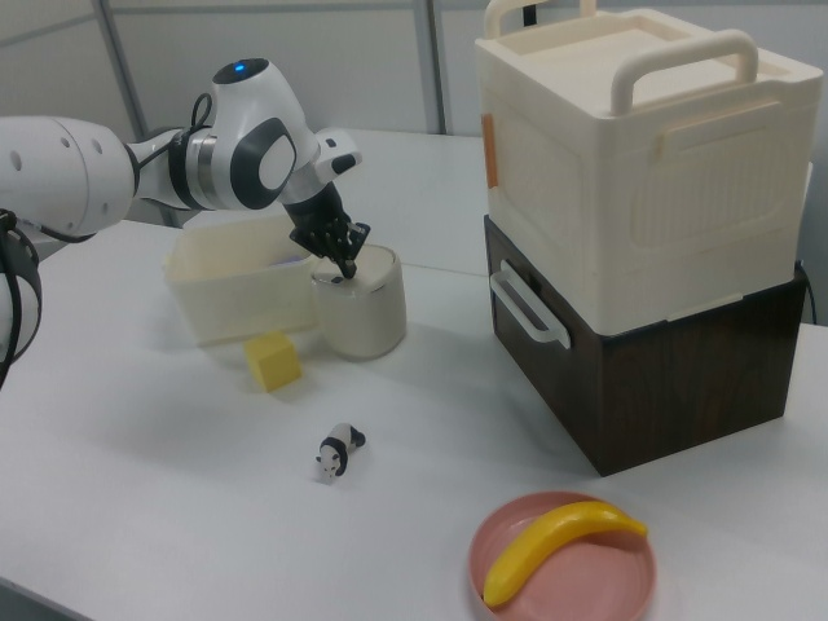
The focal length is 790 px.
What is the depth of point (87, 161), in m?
0.673
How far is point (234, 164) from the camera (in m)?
0.872
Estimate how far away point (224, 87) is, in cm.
89.7
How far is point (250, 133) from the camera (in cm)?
88.8
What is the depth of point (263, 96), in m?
0.904
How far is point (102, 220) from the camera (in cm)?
70.6
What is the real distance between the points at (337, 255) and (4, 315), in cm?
60.1
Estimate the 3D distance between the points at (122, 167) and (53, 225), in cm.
8.3
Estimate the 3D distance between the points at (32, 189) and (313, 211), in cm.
44.1
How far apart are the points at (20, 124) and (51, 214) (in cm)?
7.6
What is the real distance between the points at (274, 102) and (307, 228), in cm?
19.4
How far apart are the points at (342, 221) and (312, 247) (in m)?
0.086
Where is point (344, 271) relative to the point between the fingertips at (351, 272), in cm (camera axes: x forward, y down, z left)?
-1.7, -0.1, 0.8
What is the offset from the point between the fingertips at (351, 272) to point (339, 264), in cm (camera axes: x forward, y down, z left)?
-2.7, -1.0, 1.5
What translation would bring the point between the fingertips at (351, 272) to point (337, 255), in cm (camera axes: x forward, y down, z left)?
-4.5, -2.2, 1.7
